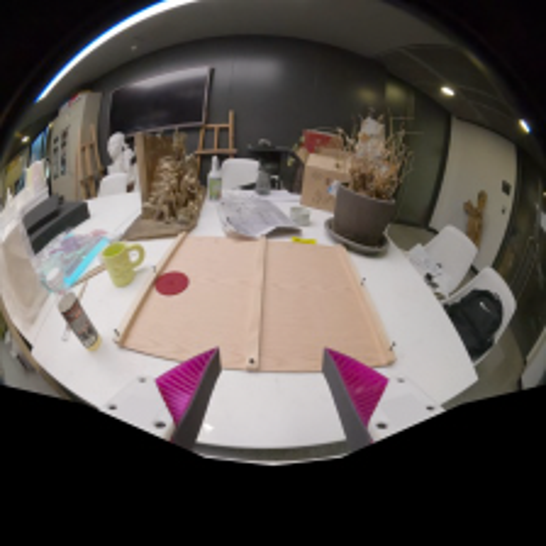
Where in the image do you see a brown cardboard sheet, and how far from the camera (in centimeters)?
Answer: (257,293), 48 cm
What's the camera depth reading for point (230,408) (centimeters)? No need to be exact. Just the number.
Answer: 28
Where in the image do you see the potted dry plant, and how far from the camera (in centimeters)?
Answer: (364,205), 63 cm
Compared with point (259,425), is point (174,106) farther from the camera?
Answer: yes
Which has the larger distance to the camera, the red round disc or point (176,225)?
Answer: point (176,225)
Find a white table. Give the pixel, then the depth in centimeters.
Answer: (269,410), 28 cm
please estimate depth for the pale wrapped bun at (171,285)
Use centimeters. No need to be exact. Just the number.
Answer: not in frame
